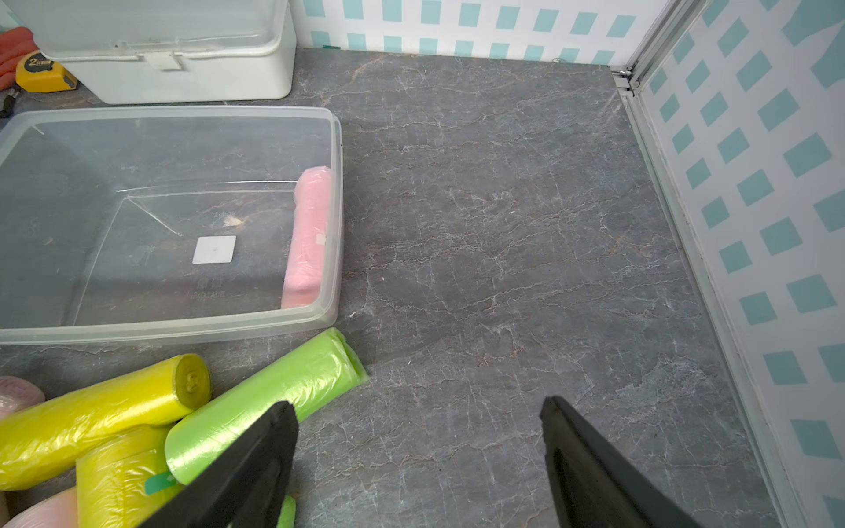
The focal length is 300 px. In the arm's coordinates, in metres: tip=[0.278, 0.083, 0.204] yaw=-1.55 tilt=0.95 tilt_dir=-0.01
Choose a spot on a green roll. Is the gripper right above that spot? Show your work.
Green roll: at (312, 375)
Going straight down, the gripper lands at: (408, 423)
Error right in the picture ≈ -0.080 m
Error up in the picture ≈ 0.032 m
Picture right, in the arm's axes = (cos(yaw), sin(yaw)) = (cos(-1.55), sin(-1.55)) = (0.021, -1.000)
Picture up, in the arm's axes = (-sin(yaw), cos(yaw)) = (1.000, 0.021)
Move = error right · picture right + error up · picture up = -0.080 · (0.021, -1.000) + 0.032 · (1.000, 0.021) = (0.030, 0.081) m
Target = tip + move = (0.278, 0.083) + (0.030, 0.081) = (0.308, 0.164) m
Distance to move = √(0.030² + 0.081²) = 0.086 m
Lined up (within 0.02 m)? 0.086 ≥ 0.02, so no
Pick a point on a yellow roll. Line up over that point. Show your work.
Yellow roll: at (127, 485)
Going straight down, the gripper lands at: (408, 423)
Error right in the picture ≈ -0.193 m
Error up in the picture ≈ -0.037 m
Picture right, in the arm's axes = (cos(yaw), sin(yaw)) = (cos(-1.55), sin(-1.55)) = (0.021, -1.000)
Picture up, in the arm's axes = (-sin(yaw), cos(yaw)) = (1.000, 0.021)
Move = error right · picture right + error up · picture up = -0.193 · (0.021, -1.000) + (-0.037) · (1.000, 0.021) = (-0.041, 0.192) m
Target = tip + move = (0.278, 0.083) + (-0.041, 0.192) = (0.237, 0.275) m
Distance to move = √((-0.041)² + 0.192²) = 0.196 m
Already lined up (within 0.02 m)? 0.196 ≥ 0.02, so no
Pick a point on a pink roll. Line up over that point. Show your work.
Pink roll: at (312, 193)
Going straight down, the gripper lands at: (408, 423)
Error right in the picture ≈ -0.102 m
Error up in the picture ≈ 0.191 m
Picture right, in the arm's axes = (cos(yaw), sin(yaw)) = (cos(-1.55), sin(-1.55)) = (0.021, -1.000)
Picture up, in the arm's axes = (-sin(yaw), cos(yaw)) = (1.000, 0.021)
Move = error right · picture right + error up · picture up = -0.102 · (0.021, -1.000) + 0.191 · (1.000, 0.021) = (0.189, 0.106) m
Target = tip + move = (0.278, 0.083) + (0.189, 0.106) = (0.467, 0.189) m
Distance to move = √(0.189² + 0.106²) = 0.217 m
Already lined up (within 0.02 m)? 0.217 ≥ 0.02, so no
